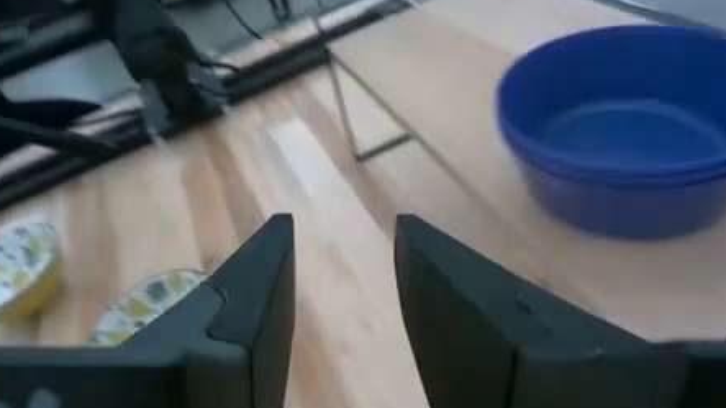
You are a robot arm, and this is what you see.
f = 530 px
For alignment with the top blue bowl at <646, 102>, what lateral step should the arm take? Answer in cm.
right 18.7
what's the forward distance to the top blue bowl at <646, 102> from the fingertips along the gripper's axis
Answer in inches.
7.5
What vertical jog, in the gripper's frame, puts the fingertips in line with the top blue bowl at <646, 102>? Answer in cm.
down 2.7
